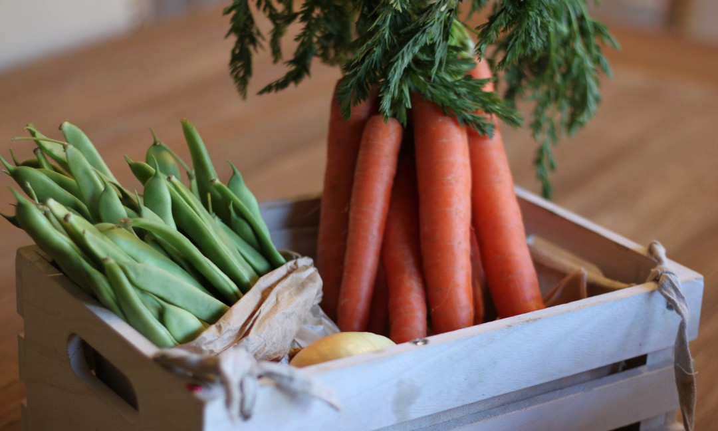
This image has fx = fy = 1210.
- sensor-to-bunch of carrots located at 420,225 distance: 801 mm
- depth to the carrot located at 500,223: 811 mm
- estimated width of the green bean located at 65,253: 13 mm
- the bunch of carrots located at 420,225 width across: 139 mm
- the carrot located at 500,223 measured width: 32 mm
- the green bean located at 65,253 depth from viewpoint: 657 mm
